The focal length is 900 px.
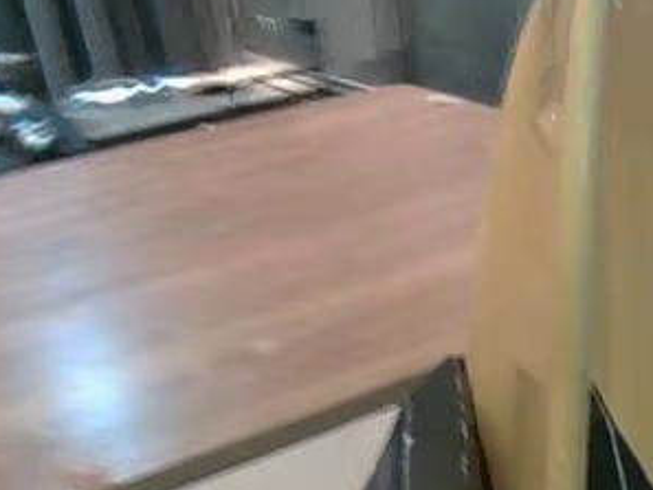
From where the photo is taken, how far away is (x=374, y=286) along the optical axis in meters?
0.542

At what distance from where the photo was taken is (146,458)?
407 millimetres

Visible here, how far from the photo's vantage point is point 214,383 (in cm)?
46.4

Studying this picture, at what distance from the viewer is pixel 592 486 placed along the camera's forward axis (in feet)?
0.240

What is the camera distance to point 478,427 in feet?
0.291

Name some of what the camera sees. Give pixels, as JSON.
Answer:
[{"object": "yellow plate", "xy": [590, 242]}]

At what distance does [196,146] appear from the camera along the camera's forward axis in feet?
3.041

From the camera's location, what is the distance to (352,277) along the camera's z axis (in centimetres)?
56.2

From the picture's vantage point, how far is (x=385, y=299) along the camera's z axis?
0.523 meters
